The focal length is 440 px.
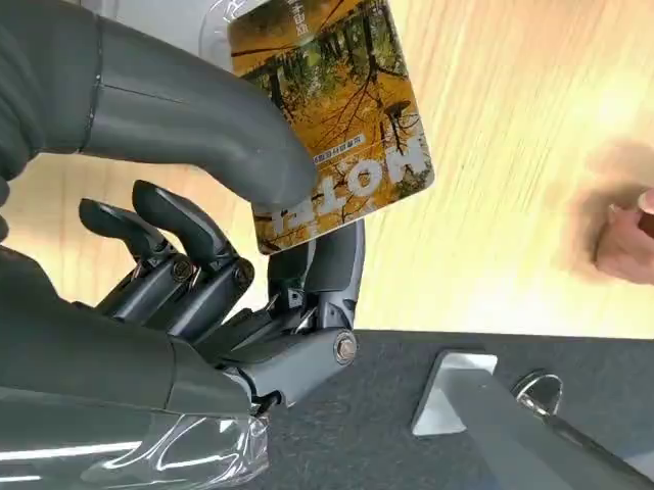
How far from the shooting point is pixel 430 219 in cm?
29.1

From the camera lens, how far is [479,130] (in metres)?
0.288

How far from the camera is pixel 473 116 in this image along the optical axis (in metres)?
0.283

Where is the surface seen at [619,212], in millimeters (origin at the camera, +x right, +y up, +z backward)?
(235, 26, -360)

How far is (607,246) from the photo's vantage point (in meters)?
0.378

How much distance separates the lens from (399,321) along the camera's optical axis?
0.994ft

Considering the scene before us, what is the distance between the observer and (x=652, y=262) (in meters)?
0.344

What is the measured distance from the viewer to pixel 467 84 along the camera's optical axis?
0.895ft

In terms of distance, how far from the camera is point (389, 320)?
0.979ft

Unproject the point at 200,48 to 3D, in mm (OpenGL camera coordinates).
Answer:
(-55, 86, -190)

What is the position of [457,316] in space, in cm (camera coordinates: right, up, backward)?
(9.7, -5.4, -33.1)

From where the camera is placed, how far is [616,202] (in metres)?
0.388
